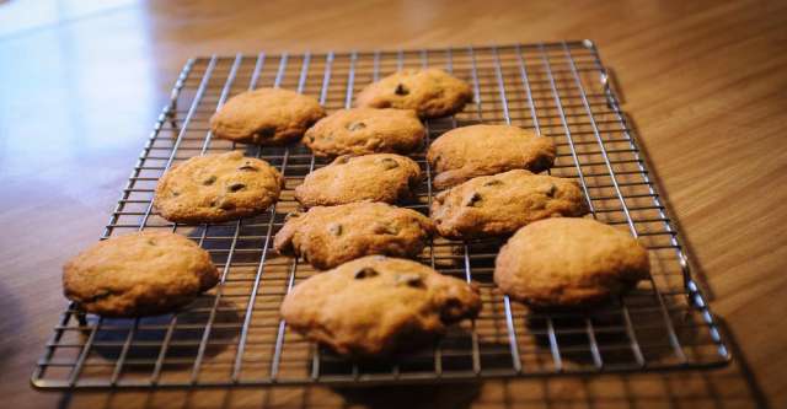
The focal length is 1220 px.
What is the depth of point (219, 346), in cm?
50.2
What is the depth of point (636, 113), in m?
0.70
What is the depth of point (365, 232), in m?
0.53
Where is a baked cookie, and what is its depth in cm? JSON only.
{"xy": [378, 305], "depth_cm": 47.7}
